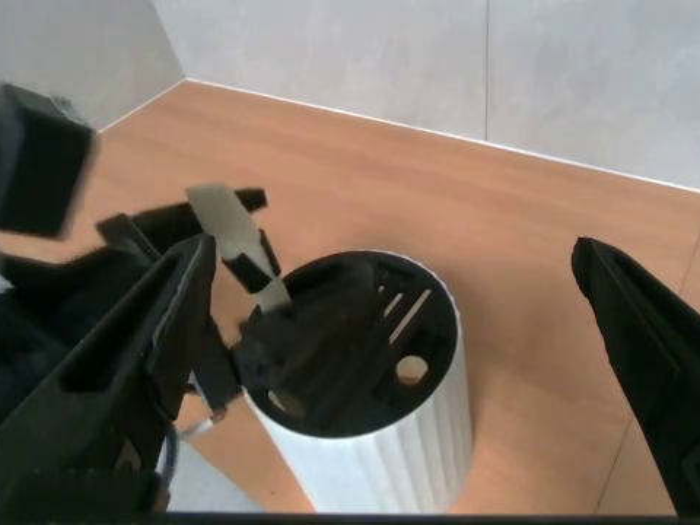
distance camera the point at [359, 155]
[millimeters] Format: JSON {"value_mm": 813}
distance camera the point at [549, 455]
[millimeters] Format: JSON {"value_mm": 411}
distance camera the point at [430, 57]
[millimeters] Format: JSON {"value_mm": 685}
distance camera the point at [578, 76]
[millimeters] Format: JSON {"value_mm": 570}
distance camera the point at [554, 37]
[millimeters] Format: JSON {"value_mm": 555}
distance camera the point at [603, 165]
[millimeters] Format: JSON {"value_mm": 624}
